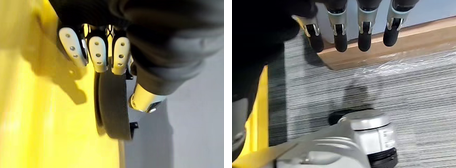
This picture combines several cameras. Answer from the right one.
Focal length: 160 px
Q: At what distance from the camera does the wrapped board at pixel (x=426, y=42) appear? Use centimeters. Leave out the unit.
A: 42.8
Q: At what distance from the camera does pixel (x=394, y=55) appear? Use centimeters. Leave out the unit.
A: 49.5
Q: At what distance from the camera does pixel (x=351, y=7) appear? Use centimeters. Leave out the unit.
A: 24.8
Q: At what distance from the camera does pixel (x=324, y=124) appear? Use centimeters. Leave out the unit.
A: 55.5
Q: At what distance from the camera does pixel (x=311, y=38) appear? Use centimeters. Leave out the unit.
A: 19.7
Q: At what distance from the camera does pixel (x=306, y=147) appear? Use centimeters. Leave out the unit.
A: 13.0
